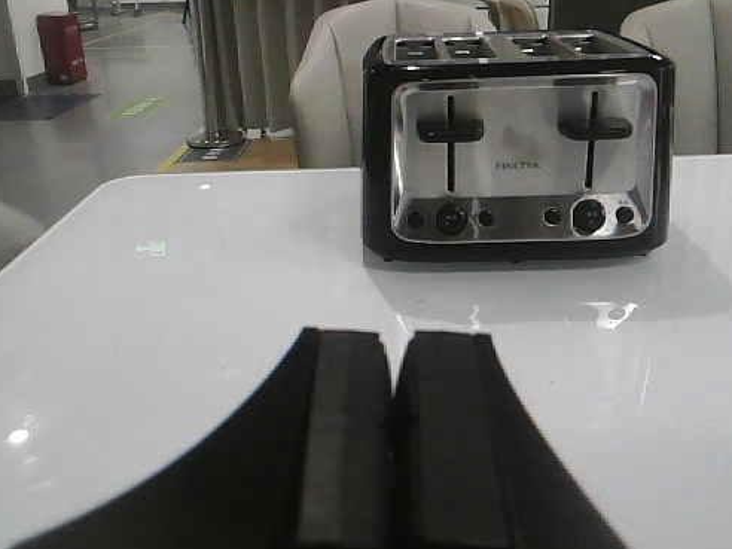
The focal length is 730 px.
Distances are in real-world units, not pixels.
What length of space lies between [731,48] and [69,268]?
1.301 metres

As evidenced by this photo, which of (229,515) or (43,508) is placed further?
(43,508)

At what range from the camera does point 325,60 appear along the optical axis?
141.1cm

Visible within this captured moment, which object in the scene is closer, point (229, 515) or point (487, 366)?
point (229, 515)

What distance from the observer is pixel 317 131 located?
4.457ft

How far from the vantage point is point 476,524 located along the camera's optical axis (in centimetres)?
7.5

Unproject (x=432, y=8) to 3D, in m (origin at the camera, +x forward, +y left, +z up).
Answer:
(1.490, -0.138, 0.558)

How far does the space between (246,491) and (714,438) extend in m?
0.402

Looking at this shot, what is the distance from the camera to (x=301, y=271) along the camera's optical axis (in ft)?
2.125

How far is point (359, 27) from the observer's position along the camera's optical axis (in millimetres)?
1471

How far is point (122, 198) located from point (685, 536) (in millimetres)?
693

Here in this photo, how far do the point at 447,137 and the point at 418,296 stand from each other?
0.427 ft

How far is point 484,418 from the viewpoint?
93 millimetres

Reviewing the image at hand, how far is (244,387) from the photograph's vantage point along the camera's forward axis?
0.486m

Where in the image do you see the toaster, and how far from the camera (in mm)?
(518, 146), 593 mm

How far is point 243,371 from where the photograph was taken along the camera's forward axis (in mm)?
502

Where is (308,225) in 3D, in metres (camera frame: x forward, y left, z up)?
(0.750, 0.059, 0.051)

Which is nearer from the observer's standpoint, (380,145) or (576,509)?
(576,509)
